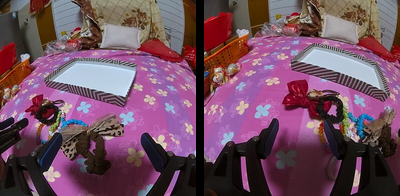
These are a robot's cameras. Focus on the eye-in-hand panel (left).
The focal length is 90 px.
Query: depth from camera for the black scrunchie at (46, 114)
I need it in meters.
Result: 0.226 m
Query: Work out how far the brown scrunchie at (94, 150) is from the camera's viewpoint. I need it in meters.
Result: 0.147 m
Query: Give me the depth of the shallow striped box at (84, 92). I need it in meters.
Result: 0.264 m
Query: Can you tell me whether the point at (88, 77) or the point at (111, 124) is closer to the camera?
Result: the point at (111, 124)
Query: distance from camera to the point at (163, 105) (meters)?
Result: 0.229 m
Query: Tell me how far into the scene the point at (75, 162) sits, measured from the camera. I need it in meters.
Result: 0.145 m
